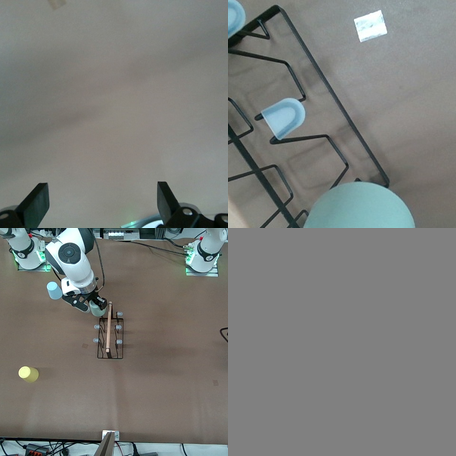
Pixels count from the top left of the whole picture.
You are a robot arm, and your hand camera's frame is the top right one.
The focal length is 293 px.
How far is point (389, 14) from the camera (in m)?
0.299
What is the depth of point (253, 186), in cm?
35.8
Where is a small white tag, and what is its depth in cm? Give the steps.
Pixel: (371, 26)
Edges: (356, 31), (384, 21)
Size in pixels = √((384 − 356)² + (31 − 21)²) = 30 px
Physical size ≈ 3.1 cm
Distance = focal length × physical size / size in pixels = 293 × 3.1 / 30 = 30.3 cm
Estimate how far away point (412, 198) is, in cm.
34.1
